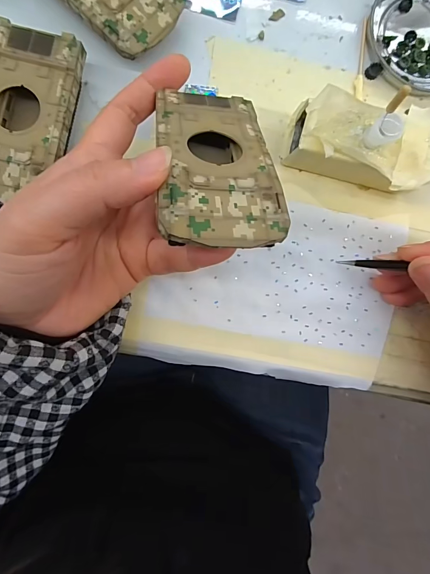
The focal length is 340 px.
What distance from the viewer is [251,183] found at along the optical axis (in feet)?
0.44

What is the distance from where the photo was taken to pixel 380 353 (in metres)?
0.22

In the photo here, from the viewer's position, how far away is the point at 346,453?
1078 millimetres

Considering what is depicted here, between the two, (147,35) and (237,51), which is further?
(237,51)

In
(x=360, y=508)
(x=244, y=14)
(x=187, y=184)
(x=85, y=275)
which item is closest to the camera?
(x=187, y=184)

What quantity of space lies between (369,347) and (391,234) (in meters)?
0.07

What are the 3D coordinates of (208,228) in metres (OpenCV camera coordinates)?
(-0.002, -0.021, 0.120)

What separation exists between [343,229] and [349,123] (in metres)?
0.07

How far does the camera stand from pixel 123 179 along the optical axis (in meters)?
0.12

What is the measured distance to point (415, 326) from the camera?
0.22 metres

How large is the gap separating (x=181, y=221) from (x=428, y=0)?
24.2 centimetres

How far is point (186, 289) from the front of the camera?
20.8cm

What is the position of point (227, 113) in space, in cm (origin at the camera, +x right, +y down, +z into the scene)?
(0.6, -8.6, 16.0)

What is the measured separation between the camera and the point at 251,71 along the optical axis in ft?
0.67

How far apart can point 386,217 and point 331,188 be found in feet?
0.13

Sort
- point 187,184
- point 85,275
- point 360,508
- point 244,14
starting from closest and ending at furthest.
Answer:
point 187,184, point 85,275, point 244,14, point 360,508

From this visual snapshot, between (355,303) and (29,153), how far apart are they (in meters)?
0.21

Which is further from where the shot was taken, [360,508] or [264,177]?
[360,508]

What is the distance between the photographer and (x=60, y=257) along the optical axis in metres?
0.13

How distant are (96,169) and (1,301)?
0.07 metres

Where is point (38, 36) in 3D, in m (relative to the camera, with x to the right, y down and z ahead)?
(-0.095, -0.135, 0.169)

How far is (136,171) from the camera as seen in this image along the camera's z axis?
0.12 metres
